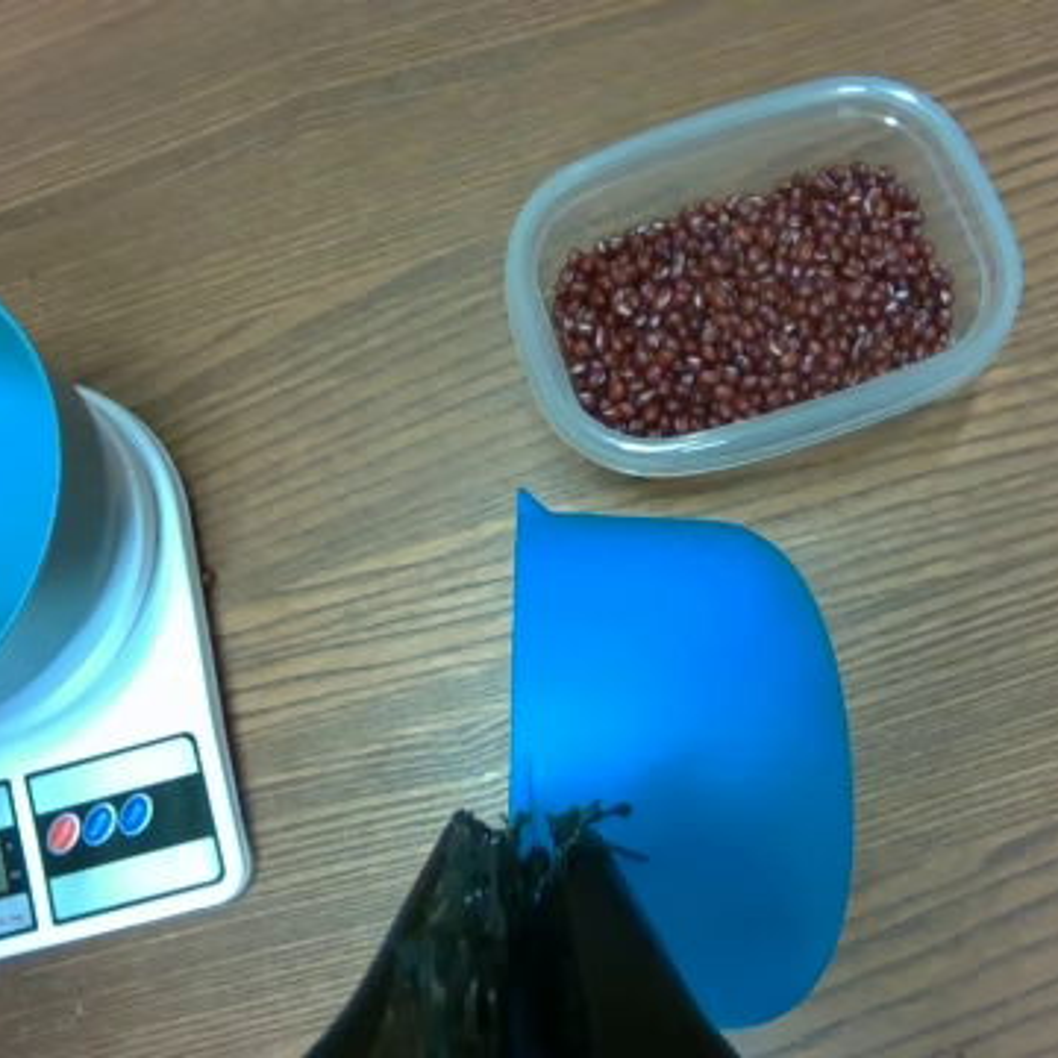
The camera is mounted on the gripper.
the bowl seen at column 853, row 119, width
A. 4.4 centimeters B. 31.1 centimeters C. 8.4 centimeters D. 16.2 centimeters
D
